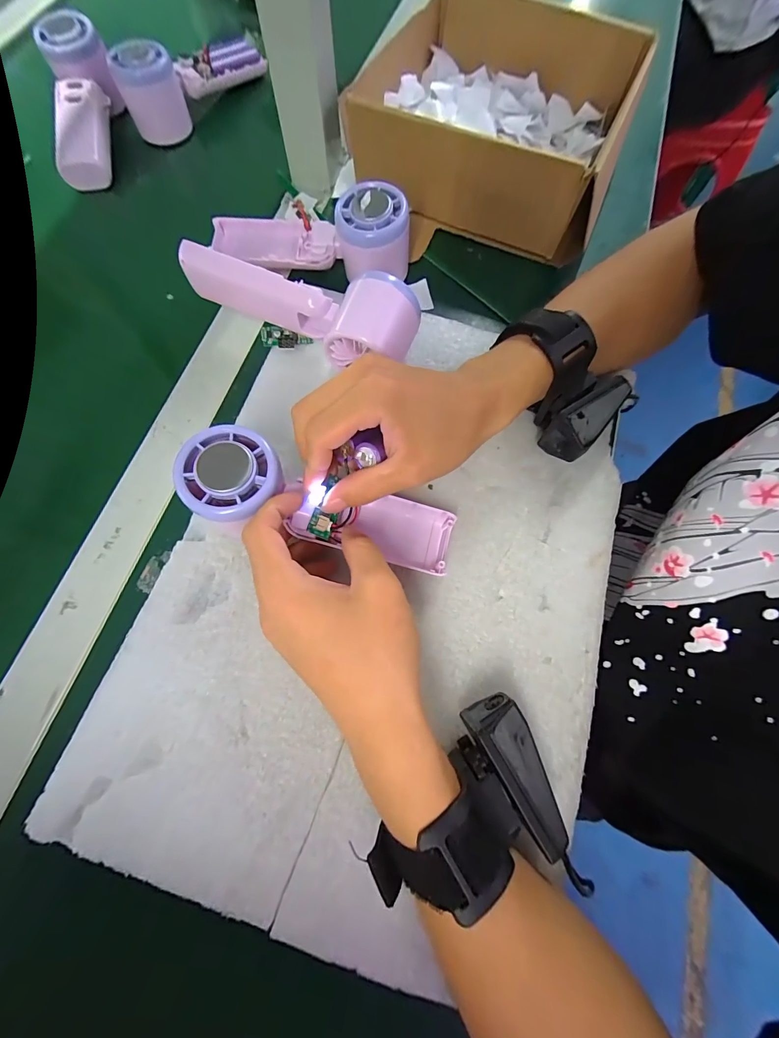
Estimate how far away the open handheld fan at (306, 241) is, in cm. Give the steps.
Endpoints: (213, 230), (408, 230)
Real size ≈ 16.0 cm
Apparent size = 408 − 213 = 195 px
Focal length ≈ 380 px
Distance = focal length × real size ÷ apparent size = 380 × 16.0 ÷ 195 = 31.2 cm
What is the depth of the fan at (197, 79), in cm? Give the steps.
Endpoints: (108, 67), (267, 67)
Real size ≈ 16.1 cm
Apparent size = 267 − 108 = 159 px
Distance = focal length × real size ÷ apparent size = 380 × 16.1 ÷ 159 = 38.5 cm
